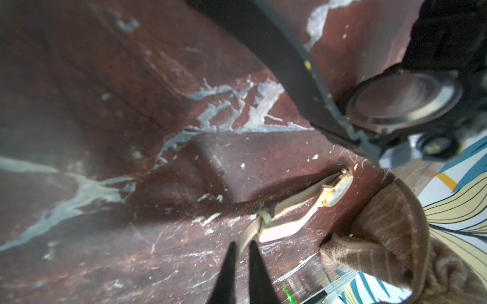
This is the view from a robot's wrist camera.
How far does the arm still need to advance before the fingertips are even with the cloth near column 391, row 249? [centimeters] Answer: 5.1cm
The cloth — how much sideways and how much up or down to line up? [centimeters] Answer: right 15.3cm; down 7.5cm
